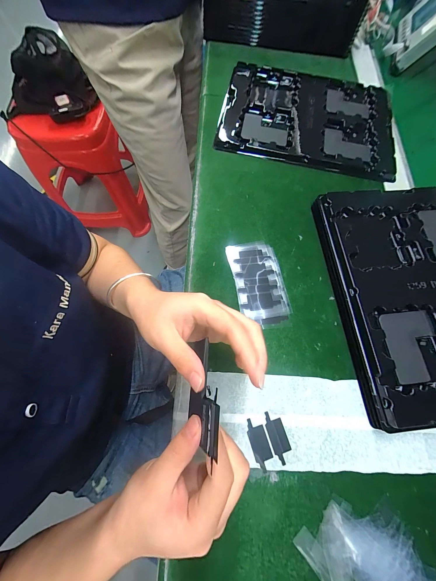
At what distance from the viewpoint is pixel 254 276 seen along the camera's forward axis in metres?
0.298

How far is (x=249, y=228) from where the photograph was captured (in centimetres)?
32.8

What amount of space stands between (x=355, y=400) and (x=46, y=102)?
1075mm

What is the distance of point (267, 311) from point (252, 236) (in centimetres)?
10.9

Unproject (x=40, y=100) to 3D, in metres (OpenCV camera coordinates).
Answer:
(-0.543, -0.582, 0.694)

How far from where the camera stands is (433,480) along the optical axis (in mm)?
235

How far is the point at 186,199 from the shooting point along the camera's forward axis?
644mm

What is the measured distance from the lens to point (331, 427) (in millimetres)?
248

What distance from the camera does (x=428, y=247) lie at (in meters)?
0.290

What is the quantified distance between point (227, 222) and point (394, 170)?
0.916ft

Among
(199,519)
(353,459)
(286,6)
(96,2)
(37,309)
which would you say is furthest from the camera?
(286,6)

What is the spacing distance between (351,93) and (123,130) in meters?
0.462

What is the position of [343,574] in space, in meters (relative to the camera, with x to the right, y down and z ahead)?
(0.115, 0.260, 0.208)

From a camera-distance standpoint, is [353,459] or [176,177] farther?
[176,177]

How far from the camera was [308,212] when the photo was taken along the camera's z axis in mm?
340

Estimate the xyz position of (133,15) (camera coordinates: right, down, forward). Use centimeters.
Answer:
(-14.3, -46.5, 38.3)

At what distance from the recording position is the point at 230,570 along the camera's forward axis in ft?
0.676

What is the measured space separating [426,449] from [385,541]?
9.9 centimetres

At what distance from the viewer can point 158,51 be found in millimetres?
435

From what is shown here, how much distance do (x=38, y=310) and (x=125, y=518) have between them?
18.2 centimetres

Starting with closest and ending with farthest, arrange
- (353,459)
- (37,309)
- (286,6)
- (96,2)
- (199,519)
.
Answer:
1. (199,519)
2. (37,309)
3. (353,459)
4. (96,2)
5. (286,6)

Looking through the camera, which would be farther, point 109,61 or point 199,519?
point 109,61

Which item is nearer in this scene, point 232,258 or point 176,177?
point 232,258
